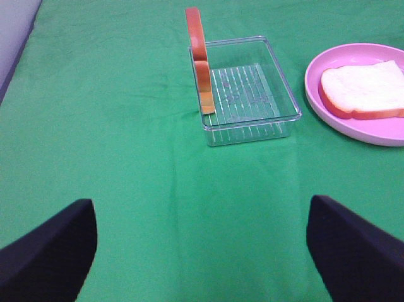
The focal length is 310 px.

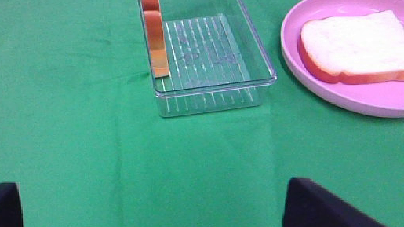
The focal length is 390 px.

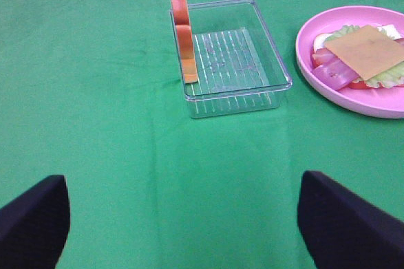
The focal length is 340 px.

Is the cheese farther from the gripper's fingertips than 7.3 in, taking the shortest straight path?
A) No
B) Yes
B
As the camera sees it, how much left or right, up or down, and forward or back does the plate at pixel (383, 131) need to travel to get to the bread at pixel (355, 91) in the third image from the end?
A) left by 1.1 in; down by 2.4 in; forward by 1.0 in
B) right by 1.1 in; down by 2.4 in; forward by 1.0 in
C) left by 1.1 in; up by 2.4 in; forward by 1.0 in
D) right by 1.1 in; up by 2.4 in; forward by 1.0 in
C
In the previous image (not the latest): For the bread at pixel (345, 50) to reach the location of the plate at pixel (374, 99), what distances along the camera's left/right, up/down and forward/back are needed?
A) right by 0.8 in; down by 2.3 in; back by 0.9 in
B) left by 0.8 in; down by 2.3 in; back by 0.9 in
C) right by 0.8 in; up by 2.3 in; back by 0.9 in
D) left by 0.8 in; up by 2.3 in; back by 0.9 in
A
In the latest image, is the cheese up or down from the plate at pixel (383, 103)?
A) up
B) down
A
